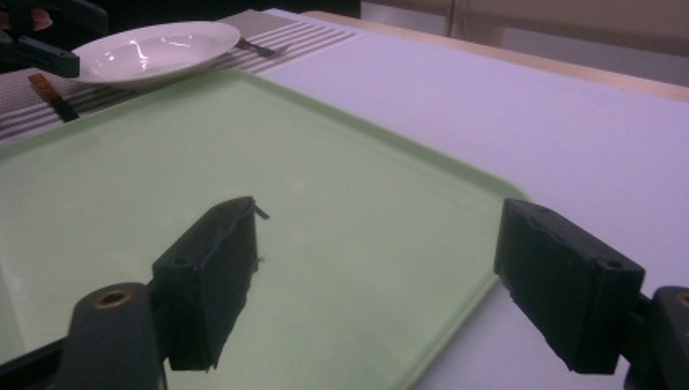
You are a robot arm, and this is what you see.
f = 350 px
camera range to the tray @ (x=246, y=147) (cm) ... 31.4
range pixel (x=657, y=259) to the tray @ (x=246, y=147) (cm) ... 30.6
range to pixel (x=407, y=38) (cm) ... 50.5
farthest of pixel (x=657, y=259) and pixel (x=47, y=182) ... pixel (x=47, y=182)
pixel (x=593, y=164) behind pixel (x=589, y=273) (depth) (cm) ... 21.2
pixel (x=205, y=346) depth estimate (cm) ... 6.8
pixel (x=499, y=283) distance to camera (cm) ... 20.3
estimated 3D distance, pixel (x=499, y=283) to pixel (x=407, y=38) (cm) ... 41.0
